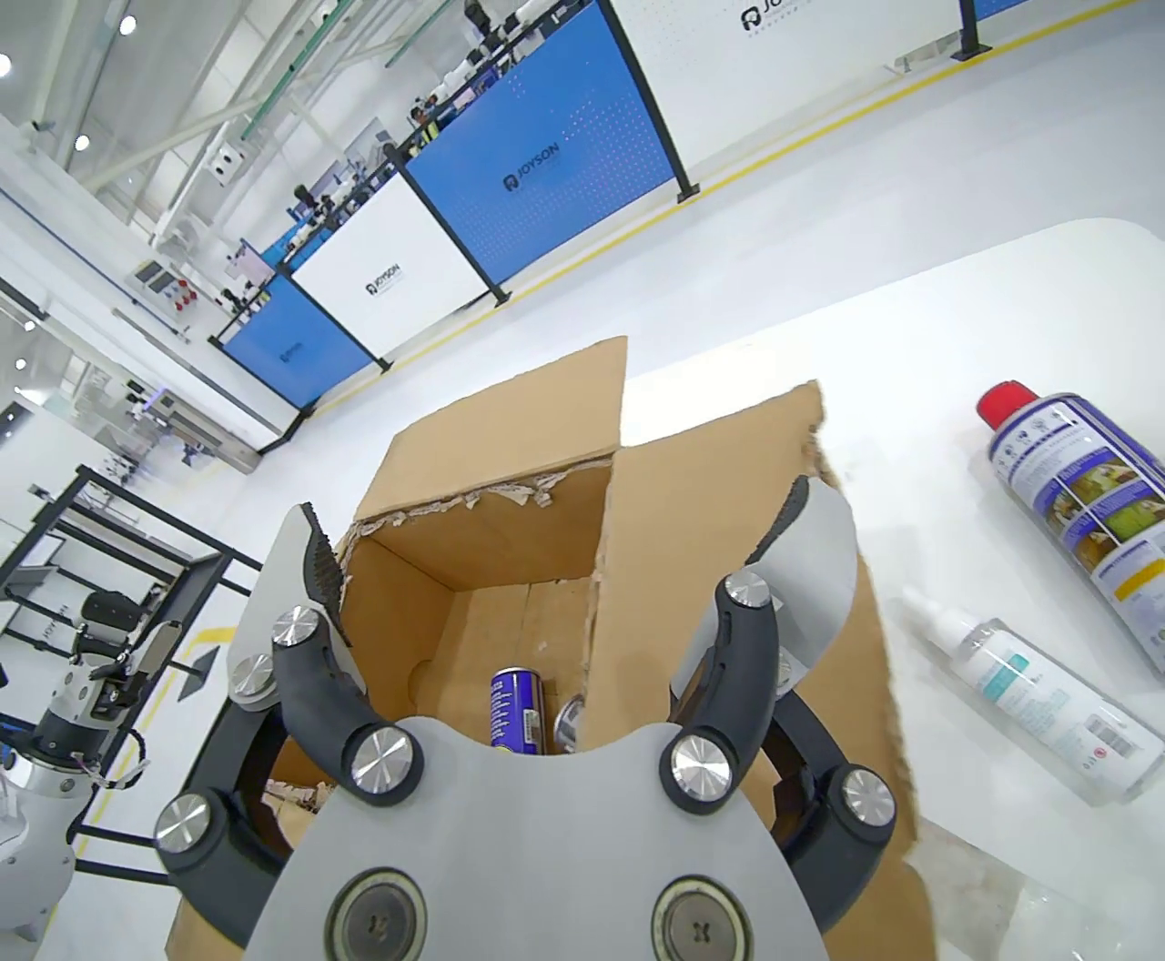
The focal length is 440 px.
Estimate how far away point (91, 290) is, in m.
3.21
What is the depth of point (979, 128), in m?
1.51
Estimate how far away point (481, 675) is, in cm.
43.7
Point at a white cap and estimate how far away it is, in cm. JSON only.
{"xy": [941, 622], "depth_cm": 24.5}
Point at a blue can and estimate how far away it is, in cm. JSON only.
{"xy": [518, 706], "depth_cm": 35.7}
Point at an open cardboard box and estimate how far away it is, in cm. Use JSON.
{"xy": [709, 473], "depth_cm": 24.2}
